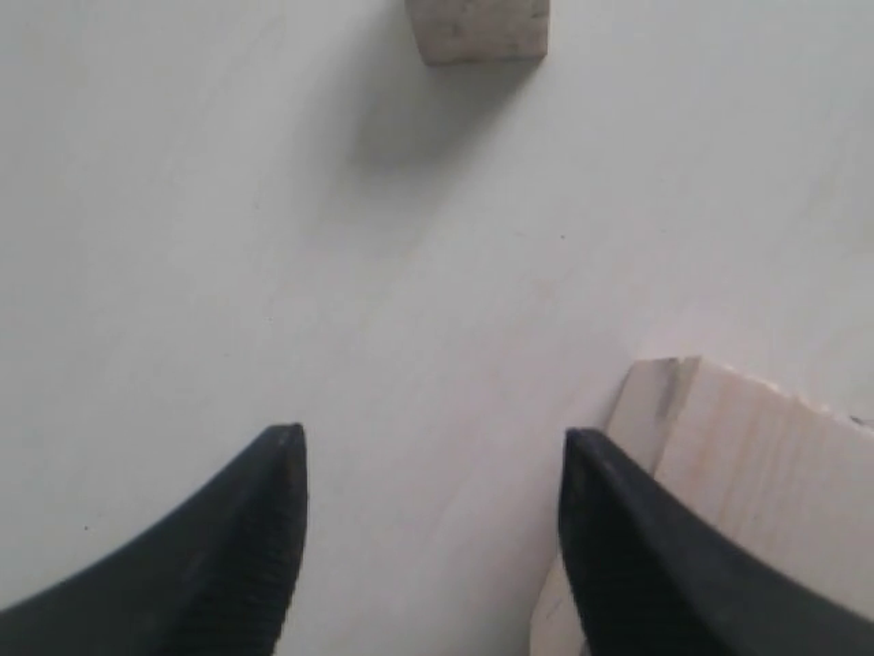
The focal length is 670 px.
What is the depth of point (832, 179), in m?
0.194
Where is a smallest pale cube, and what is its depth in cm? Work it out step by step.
Position in the image: (456, 30)
Edges: (415, 32), (548, 32)
Size in the image = 548 - 415 = 133 px
True size ≈ 3.8 cm
Depth = focal length × true size / size in the image = 670 × 3.8 / 133 = 19.1 cm
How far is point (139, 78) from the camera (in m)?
0.227
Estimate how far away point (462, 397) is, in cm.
20.2
